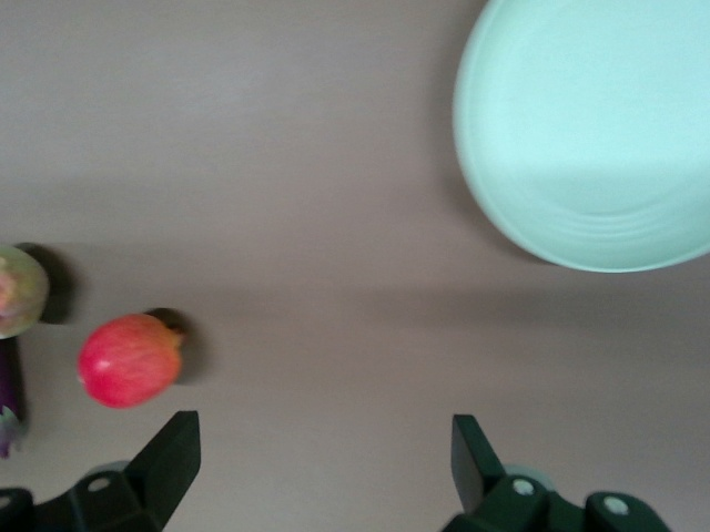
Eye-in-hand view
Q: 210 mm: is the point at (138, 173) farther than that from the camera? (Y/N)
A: Y.
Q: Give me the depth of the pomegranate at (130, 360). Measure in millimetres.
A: Roughly 337 mm from the viewpoint.
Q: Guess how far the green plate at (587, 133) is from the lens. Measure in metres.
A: That's 0.299 m.
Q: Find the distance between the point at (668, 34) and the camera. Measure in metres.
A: The camera is 0.277 m from the point at (668, 34).
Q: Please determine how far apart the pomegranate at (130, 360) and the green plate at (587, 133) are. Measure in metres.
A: I'd say 0.382 m.
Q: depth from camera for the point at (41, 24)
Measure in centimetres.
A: Somewhere near 33.3 cm.
